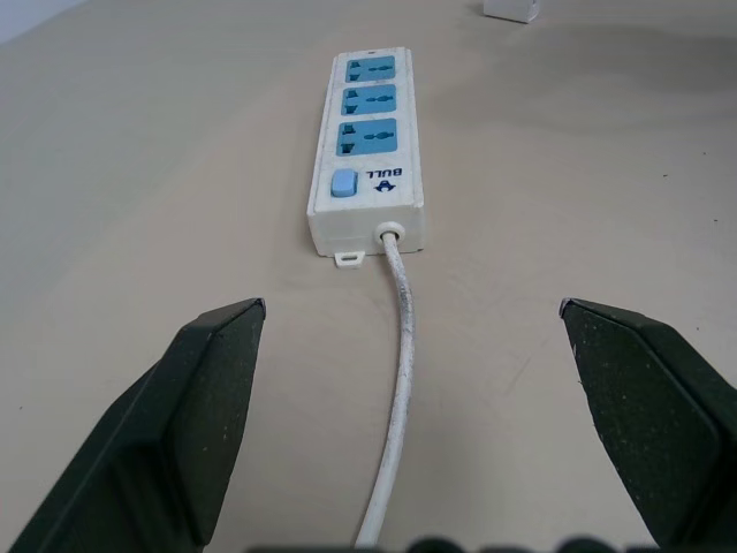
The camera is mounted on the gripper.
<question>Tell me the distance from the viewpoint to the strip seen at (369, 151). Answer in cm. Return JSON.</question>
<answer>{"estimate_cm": 23.0}</answer>
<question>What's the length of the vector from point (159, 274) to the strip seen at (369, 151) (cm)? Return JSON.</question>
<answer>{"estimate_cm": 12.7}</answer>
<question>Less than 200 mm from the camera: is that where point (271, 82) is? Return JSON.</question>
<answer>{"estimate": false}</answer>
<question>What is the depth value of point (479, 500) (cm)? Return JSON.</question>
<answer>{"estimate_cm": 15.2}</answer>
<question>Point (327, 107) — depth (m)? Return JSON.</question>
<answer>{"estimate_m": 0.266}</answer>
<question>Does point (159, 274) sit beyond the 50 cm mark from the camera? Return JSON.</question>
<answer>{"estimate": false}</answer>
